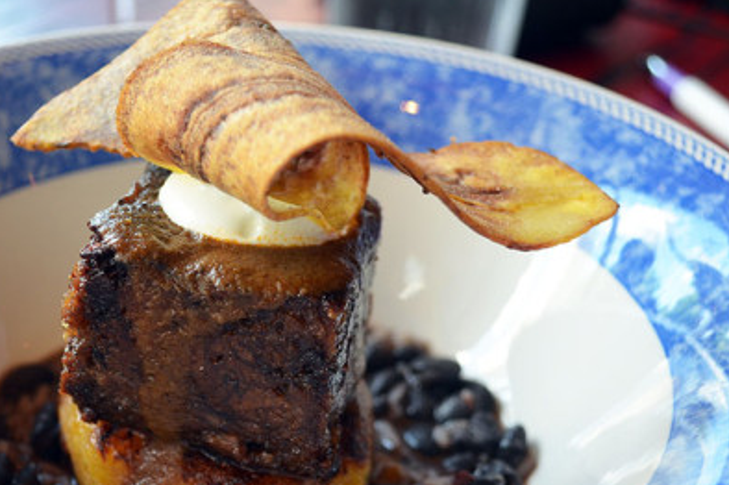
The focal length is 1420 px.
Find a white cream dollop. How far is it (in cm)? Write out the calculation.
Position in the image: (232, 217)
Opposite edges: (160, 195), (328, 239)
Size in pixels = sqrt((328 - 160)^2 + (239 - 195)^2) = 174 px
True size: about 3.6 cm
Distance = focal length * true size / size in pixels = 1420 * 3.6 / 174 = 29.4 cm
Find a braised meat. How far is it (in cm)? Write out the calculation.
Position in the image: (217, 335)
Opposite edges: (69, 291), (361, 376)
Size in pixels = sqrt((361 - 69)^2 + (376 - 291)^2) = 304 px
True size: about 6.4 cm
Distance = focal length * true size / size in pixels = 1420 * 6.4 / 304 = 29.9 cm
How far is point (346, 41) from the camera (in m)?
0.39
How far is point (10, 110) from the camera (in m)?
0.36
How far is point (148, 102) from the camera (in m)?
0.28
